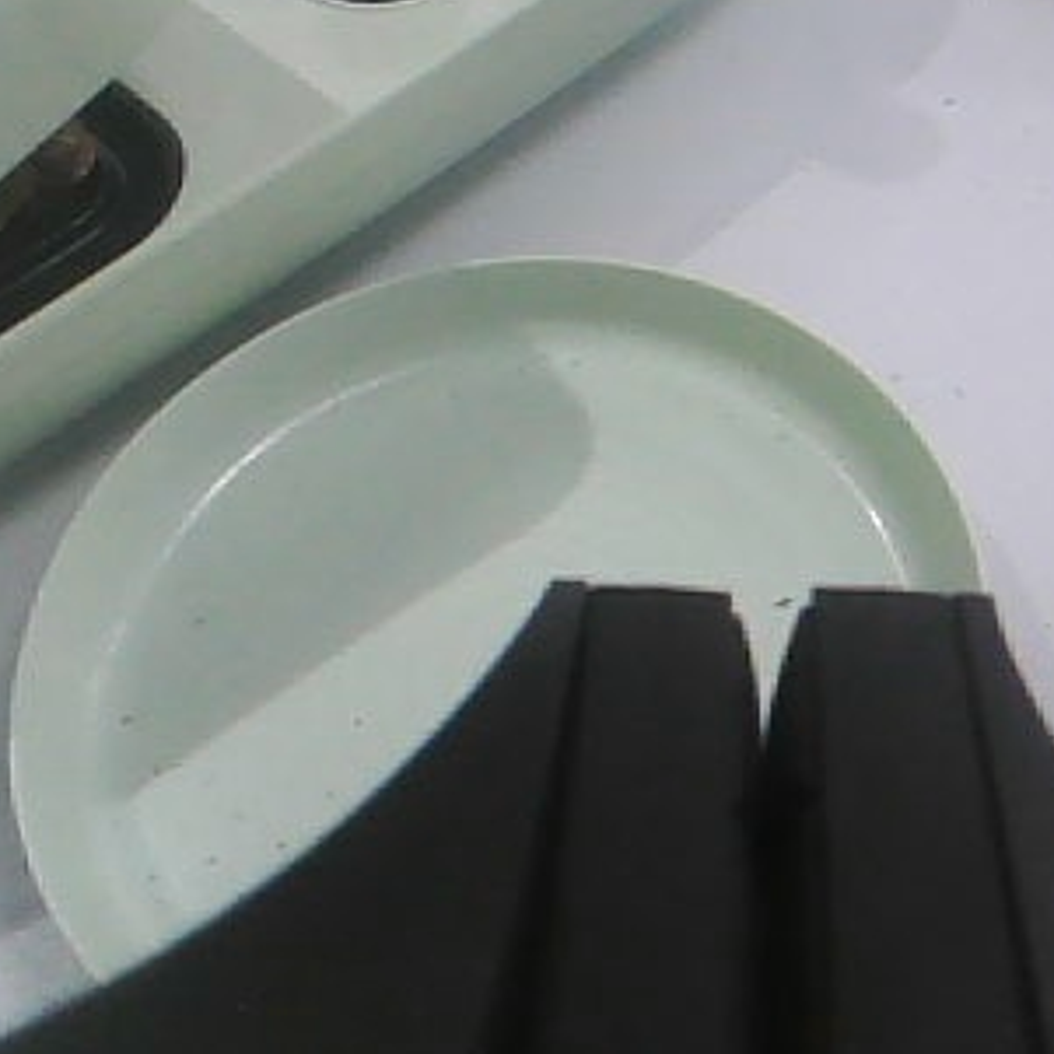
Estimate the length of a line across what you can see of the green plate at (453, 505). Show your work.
Real size ≈ 17.9 cm
Opposite edges: (12, 724), (859, 370)
Size in pixels = √((859 − 12)² + (724 − 370)²) = 918 px
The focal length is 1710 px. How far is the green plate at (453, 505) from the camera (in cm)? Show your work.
Depth = focal length × real size / size in pixels = 1710 × 17.9 / 918 = 33.3 cm
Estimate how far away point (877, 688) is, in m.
0.101
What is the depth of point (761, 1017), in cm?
7.7
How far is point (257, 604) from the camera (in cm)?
35.1
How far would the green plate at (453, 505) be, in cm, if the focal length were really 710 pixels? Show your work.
Depth = focal length × real size / size in pixels = 710 × 17.9 / 918 = 13.8 cm
